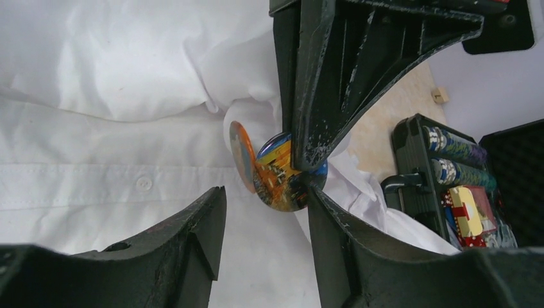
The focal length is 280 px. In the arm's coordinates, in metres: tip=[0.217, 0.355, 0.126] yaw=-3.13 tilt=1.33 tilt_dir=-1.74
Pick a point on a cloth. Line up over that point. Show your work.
Cloth: at (133, 75)
Spot straight below the gripper: (264, 194)
Gap right in the image ≈ -0.069 m
Gap up in the image ≈ 0.114 m
Image right, in the arm's axes = (cos(yaw), sin(yaw)) = (cos(-3.13), sin(-3.13)) = (-1.000, -0.012)
Image up, in the arm's axes = (-sin(yaw), cos(yaw)) = (0.012, -1.000)
Move = gap right × image right + gap up × image up = -0.069 × (-1.000, -0.012) + 0.114 × (0.012, -1.000) = (0.070, -0.113) m
New position = tip + move = (0.217, 0.355) + (0.070, -0.113) = (0.287, 0.242) m
Length of the move = √(0.070² + (-0.113)²) = 0.133 m
Lined up already (within 0.02 m)? 0.133 ≥ 0.02, so no
